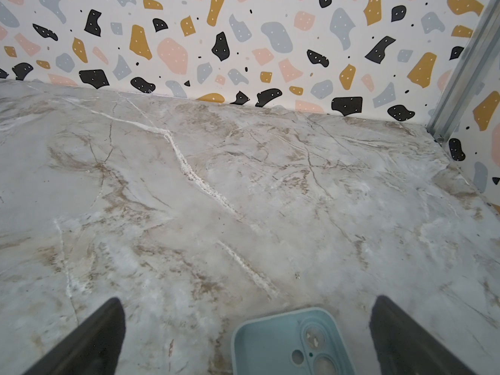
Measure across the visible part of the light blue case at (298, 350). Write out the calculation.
Physical size: about 7.4 cm
Opposite edges: (231, 350), (346, 350)
Size in pixels = 346 - 231 = 115 px
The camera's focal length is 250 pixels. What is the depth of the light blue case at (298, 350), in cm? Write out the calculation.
Distance from the camera = focal length * physical size / size in pixels = 250 * 7.4 / 115 = 16.1 cm
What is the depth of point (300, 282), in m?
0.209
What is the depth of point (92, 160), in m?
0.313
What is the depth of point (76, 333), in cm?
7.4
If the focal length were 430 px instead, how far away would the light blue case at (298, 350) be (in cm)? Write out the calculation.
Distance from the camera = focal length * physical size / size in pixels = 430 * 7.4 / 115 = 27.7 cm
